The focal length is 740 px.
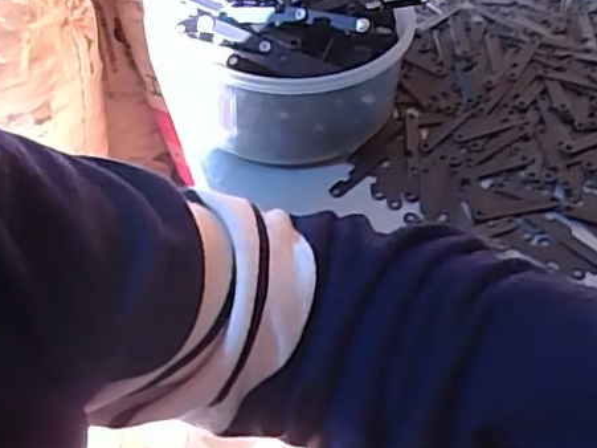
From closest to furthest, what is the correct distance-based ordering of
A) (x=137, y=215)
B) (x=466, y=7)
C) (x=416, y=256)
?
1. (x=137, y=215)
2. (x=416, y=256)
3. (x=466, y=7)

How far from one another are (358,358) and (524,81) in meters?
0.286

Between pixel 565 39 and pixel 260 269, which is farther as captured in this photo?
pixel 565 39

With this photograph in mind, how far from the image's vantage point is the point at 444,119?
472 mm

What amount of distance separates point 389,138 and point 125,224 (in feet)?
0.829

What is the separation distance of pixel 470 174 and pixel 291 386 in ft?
0.653

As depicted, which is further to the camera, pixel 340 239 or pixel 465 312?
pixel 340 239

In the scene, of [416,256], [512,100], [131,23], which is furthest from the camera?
[131,23]

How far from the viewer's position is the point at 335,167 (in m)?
0.442

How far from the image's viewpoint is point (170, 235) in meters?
0.250

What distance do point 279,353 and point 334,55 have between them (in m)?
0.204

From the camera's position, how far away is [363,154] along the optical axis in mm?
451

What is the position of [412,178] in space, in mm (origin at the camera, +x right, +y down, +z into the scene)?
(68, -28, 438)

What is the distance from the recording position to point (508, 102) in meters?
0.479

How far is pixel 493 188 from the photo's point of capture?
0.434 metres

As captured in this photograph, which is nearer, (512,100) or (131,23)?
(512,100)

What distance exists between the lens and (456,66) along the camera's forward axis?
1.658 feet

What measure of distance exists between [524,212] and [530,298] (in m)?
0.172

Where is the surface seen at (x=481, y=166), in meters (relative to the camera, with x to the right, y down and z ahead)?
(0.110, -0.036, 0.442)

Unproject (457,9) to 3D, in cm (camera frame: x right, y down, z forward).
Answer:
(12.4, -16.6, 55.6)

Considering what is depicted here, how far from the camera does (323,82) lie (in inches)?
15.43

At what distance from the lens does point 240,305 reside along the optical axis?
26.8 centimetres

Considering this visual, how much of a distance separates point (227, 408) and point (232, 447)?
82.1 centimetres
